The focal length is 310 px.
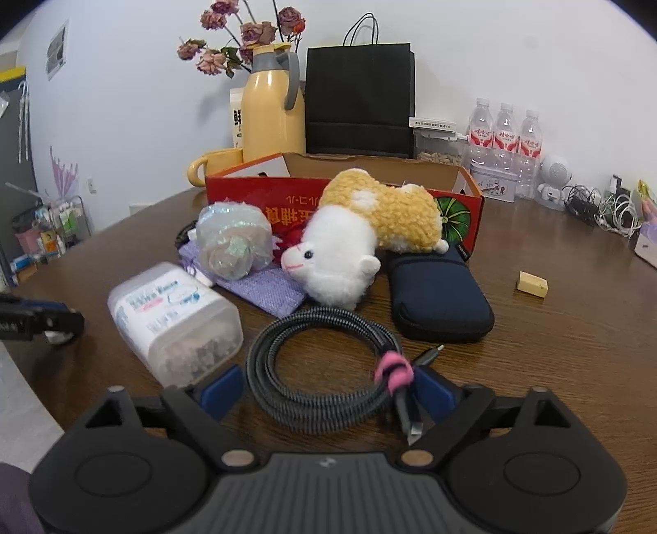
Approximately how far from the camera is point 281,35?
0.492m

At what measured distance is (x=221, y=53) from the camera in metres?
0.524

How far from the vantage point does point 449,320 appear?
0.185 metres

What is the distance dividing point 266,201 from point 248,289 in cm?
14.4

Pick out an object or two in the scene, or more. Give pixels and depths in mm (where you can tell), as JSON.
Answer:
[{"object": "yellow eraser", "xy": [533, 284], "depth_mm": 245}, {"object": "purple pouch", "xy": [263, 288], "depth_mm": 238}, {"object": "navy case", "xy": [439, 300], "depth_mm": 198}, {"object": "clear plastic jar", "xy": [177, 321]}, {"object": "iridescent wrapped ball", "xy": [234, 242], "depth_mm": 225}, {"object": "plush sheep", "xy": [361, 242], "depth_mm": 208}]

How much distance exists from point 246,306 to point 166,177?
1.090 m

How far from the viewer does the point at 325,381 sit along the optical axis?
174 millimetres

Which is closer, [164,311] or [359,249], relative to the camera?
[164,311]

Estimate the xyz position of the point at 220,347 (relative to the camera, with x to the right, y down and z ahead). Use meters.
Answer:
(-0.067, 0.031, 0.179)

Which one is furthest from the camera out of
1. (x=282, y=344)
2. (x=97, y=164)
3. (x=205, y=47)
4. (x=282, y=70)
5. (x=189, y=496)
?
(x=97, y=164)

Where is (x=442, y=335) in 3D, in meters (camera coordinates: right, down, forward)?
(0.075, 0.026, 0.192)

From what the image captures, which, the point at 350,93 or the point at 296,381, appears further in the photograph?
the point at 350,93

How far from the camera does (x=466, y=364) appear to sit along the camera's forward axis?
0.182 metres

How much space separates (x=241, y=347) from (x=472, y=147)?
0.674 m

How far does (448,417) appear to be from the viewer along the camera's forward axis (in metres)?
0.073

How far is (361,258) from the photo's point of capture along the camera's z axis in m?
0.201

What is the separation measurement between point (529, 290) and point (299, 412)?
24.2 cm

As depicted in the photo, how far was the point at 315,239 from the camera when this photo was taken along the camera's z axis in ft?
0.677
